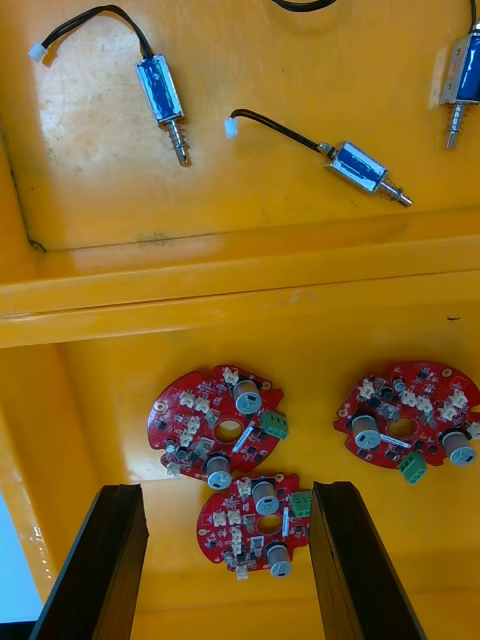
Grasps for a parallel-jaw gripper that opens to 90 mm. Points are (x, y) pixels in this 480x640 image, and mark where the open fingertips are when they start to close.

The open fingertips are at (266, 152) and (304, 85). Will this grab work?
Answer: No

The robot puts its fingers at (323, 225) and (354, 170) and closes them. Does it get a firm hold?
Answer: No

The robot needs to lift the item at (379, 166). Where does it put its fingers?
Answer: [[343, 205], [385, 145]]

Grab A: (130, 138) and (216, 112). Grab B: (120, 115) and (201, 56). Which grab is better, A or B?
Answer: B

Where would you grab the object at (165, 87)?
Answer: [[122, 119], [209, 77]]

